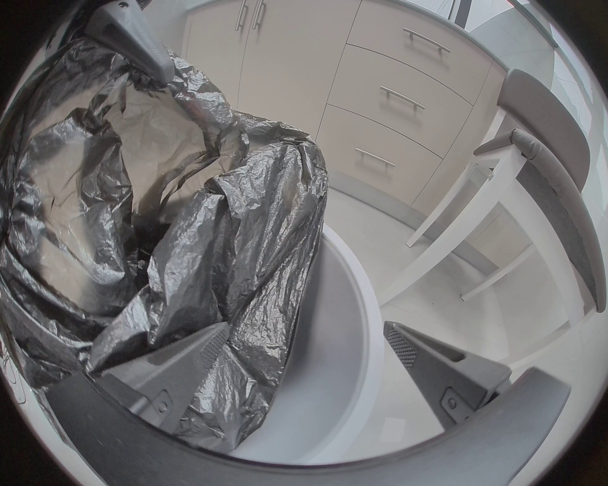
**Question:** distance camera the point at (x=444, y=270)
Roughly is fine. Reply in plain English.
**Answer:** Somewhere near 0.57 metres.

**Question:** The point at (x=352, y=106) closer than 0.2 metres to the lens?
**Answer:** No

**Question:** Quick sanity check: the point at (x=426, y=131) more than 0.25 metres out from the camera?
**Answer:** Yes

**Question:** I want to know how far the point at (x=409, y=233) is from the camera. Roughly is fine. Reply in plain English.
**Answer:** Somewhere near 0.66 metres.

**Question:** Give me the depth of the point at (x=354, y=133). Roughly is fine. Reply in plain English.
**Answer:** Estimated at 0.50 metres.

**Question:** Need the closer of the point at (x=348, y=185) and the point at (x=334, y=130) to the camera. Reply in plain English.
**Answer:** That would be the point at (x=334, y=130).

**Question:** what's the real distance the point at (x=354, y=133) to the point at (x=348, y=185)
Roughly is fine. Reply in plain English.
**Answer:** Estimated: 0.22 metres.

